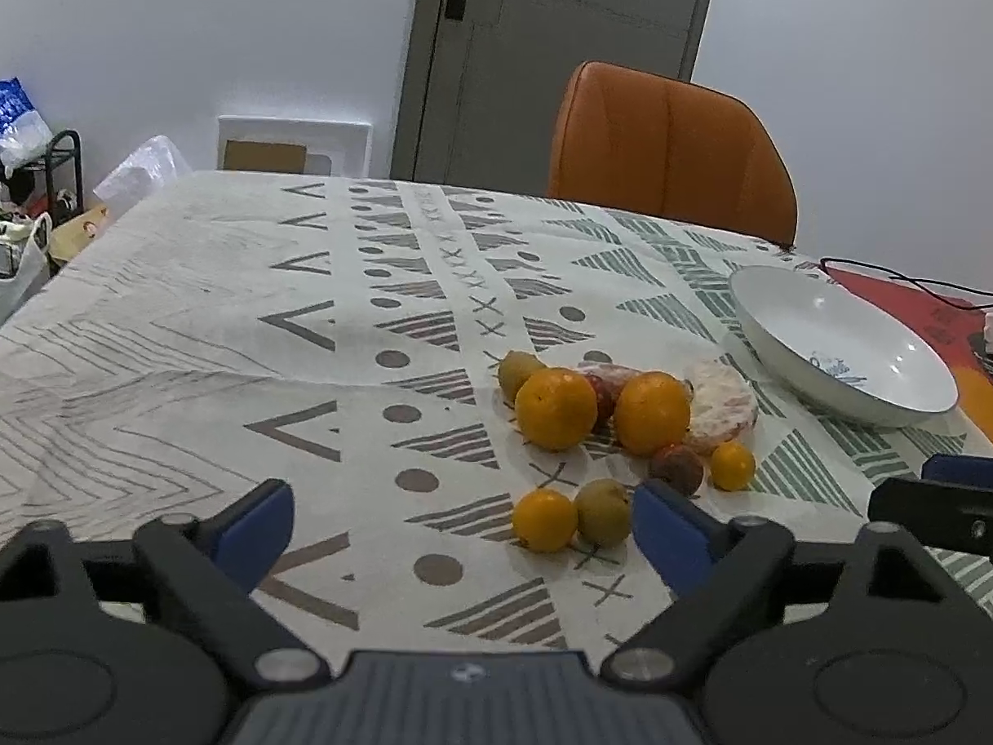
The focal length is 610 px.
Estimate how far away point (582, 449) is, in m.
0.294
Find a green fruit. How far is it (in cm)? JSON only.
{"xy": [600, 503], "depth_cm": 23.4}
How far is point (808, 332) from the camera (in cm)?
45.4
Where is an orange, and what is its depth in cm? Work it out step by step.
Location: (650, 419)
Opposite edges: (651, 372), (651, 454)
Apparent span = 454 - 372 = 82 px
True span: about 4.1 cm
Depth = focal length * true span / apparent span = 610 * 4.1 / 82 = 30.5 cm
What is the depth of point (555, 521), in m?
0.227
